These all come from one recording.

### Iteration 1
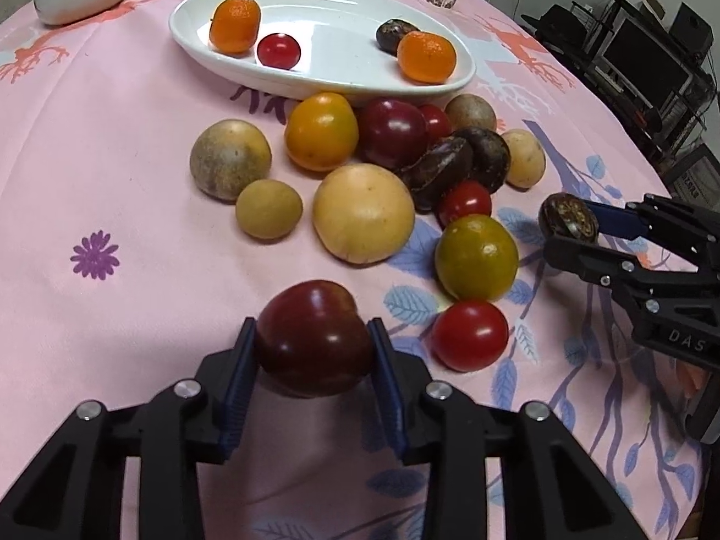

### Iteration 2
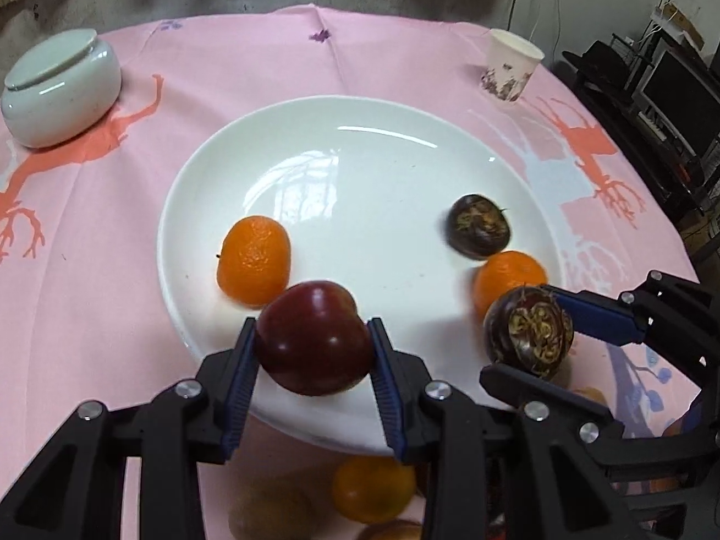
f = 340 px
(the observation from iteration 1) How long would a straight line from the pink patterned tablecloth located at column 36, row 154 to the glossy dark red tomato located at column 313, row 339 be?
7.8 inches or so.
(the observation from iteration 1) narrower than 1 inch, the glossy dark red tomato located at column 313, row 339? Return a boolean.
False
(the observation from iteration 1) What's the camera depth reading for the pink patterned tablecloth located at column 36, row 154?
Looks like 6.0 inches.
